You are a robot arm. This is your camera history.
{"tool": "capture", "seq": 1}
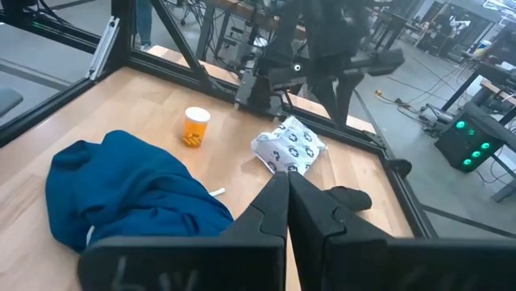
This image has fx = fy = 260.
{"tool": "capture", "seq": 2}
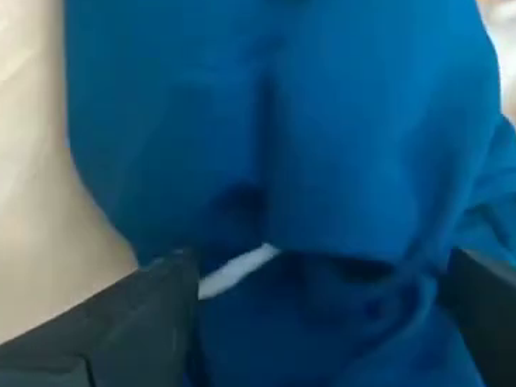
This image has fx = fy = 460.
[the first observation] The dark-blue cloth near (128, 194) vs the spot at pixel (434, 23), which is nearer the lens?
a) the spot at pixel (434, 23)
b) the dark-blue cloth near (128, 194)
b
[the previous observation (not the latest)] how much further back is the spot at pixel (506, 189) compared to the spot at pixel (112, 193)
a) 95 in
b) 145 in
a
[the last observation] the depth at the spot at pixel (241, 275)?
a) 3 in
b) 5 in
b
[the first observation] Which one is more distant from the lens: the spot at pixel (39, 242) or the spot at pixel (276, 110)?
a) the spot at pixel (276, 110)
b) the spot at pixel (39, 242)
a
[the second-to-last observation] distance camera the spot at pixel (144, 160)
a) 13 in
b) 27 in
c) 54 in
a
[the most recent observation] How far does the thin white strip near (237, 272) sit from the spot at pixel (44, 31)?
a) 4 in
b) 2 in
a
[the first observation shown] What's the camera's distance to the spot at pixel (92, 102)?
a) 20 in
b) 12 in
a
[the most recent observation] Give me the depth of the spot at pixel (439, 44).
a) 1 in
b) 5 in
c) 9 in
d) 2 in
b
